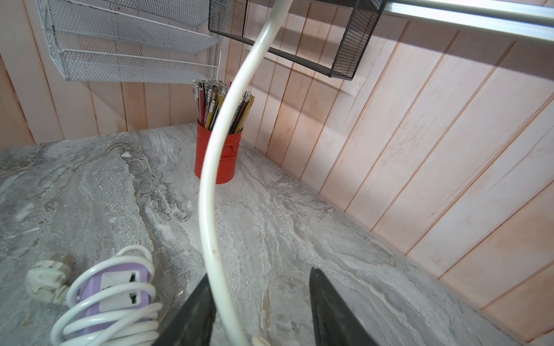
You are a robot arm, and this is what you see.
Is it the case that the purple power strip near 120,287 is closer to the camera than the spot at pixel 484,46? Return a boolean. true
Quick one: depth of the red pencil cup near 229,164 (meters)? Its depth is about 0.424 meters.
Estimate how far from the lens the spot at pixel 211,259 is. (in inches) Somewhere near 3.2 inches.
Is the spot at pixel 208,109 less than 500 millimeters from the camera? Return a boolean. true
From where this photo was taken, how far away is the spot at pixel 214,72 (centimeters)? 62.2 centimeters.
